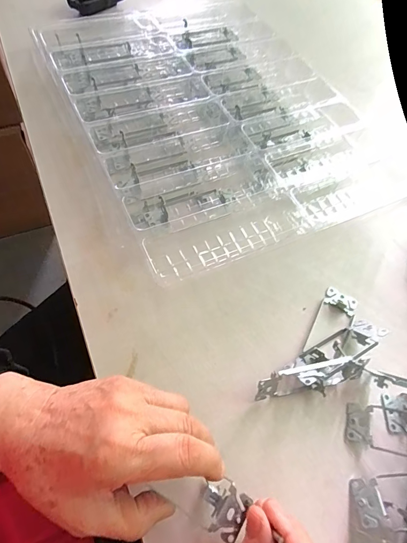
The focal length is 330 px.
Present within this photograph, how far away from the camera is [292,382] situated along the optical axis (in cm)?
31.6

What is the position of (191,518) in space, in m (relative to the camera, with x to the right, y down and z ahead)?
(-0.010, 0.191, 0.258)

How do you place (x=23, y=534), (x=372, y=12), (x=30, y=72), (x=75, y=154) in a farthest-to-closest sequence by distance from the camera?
(x=372, y=12)
(x=30, y=72)
(x=75, y=154)
(x=23, y=534)

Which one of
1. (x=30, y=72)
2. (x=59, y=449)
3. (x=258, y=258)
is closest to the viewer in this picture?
(x=59, y=449)

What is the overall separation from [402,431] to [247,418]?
0.143 metres

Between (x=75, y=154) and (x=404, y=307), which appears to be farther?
(x=75, y=154)

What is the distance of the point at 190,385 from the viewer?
1.001ft

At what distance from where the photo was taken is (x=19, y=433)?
0.676ft

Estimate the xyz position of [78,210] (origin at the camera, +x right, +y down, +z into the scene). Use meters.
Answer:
(-0.151, -0.073, 0.381)

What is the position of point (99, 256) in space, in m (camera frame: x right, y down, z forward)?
(-0.115, -0.017, 0.354)

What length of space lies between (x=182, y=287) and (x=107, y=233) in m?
0.112

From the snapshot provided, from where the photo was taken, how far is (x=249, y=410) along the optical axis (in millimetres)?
300

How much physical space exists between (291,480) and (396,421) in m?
0.115

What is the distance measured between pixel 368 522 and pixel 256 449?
0.094 meters

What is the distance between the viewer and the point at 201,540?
25.1 cm

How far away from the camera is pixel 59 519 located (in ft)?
0.661

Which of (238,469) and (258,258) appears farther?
(258,258)

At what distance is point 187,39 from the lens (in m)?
0.483

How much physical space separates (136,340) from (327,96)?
0.416 meters

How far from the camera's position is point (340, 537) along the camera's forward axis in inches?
10.53

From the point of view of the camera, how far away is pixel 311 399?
0.312m

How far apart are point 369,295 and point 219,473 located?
0.254 meters
